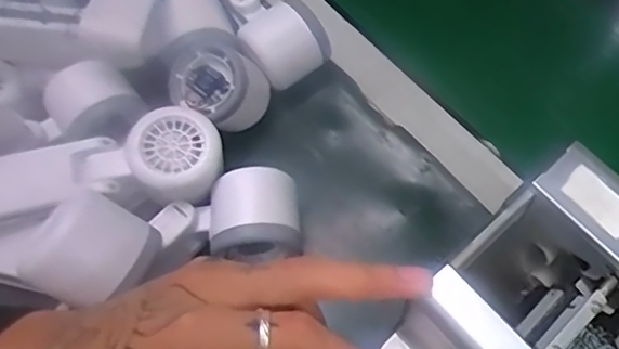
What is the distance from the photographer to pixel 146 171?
0.39 meters

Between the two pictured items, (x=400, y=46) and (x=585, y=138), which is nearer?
(x=400, y=46)

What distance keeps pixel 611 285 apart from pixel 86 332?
24.9 centimetres

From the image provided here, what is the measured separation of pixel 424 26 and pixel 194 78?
24.92 inches

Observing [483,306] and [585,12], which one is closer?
[483,306]

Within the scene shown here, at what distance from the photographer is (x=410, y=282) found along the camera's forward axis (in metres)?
0.27

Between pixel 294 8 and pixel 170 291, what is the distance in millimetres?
249

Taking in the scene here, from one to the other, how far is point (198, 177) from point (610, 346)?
0.27 meters

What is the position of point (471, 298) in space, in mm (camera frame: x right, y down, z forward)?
(74, 56, 272)

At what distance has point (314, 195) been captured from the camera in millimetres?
474

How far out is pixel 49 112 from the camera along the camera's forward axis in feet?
1.49

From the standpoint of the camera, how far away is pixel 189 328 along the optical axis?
0.26 meters

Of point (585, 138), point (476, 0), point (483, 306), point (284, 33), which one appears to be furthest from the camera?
point (585, 138)

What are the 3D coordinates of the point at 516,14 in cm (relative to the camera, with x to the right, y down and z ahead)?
(35.2, -27.2, 98.3)

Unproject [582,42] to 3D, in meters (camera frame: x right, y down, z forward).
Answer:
(0.535, -0.257, 1.119)

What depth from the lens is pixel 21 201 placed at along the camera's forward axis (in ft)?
1.33

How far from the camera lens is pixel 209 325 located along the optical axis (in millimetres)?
263

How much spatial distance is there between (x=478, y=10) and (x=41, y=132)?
29.47 inches

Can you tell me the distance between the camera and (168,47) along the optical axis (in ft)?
1.48

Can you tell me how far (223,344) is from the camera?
26.1 cm

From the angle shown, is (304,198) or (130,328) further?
(304,198)

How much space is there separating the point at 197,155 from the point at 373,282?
16.7cm

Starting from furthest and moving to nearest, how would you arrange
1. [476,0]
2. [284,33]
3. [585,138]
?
1. [585,138]
2. [476,0]
3. [284,33]
